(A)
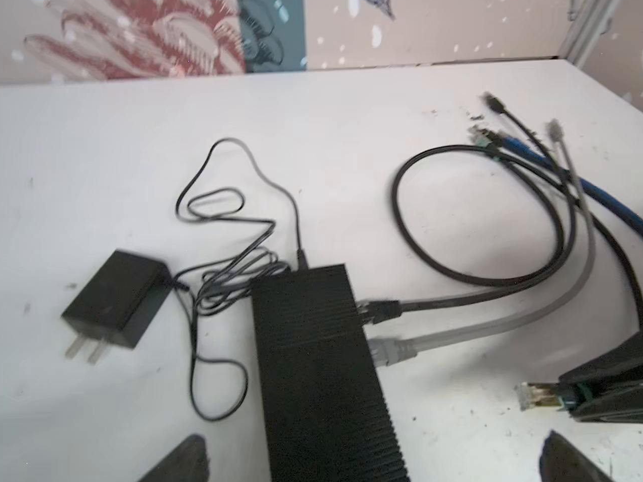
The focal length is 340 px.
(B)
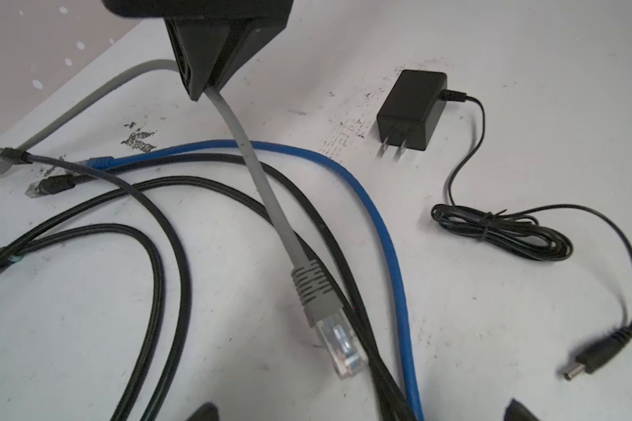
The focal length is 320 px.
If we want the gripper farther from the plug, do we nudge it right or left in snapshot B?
left
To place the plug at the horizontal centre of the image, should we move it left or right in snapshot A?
right
